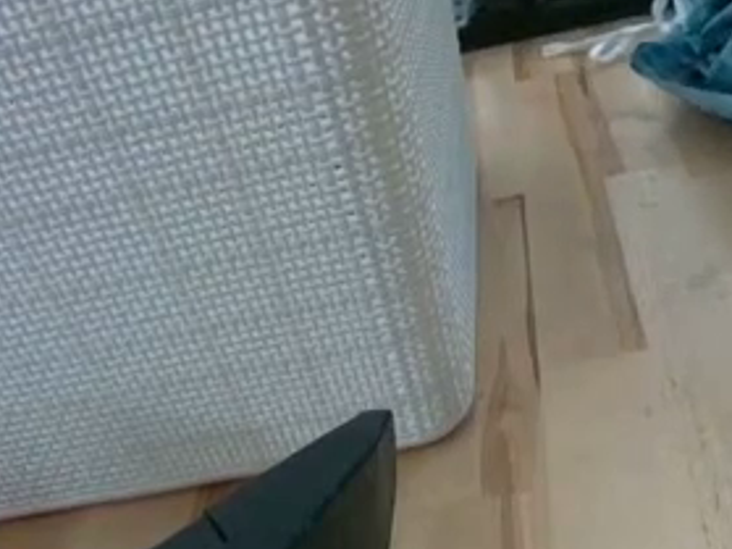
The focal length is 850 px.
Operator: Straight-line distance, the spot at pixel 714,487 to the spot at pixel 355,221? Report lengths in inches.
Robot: About 5.6 in, straight-line.
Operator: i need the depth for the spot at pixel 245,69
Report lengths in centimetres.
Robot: Close to 24.9 cm.
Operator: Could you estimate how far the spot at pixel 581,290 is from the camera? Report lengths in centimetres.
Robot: About 36.9 cm.
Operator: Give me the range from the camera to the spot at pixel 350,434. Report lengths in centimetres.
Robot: 9.9 cm or so.
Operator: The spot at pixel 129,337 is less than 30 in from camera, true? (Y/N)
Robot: Y
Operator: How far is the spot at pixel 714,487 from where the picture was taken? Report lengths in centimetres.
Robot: Close to 25.5 cm.
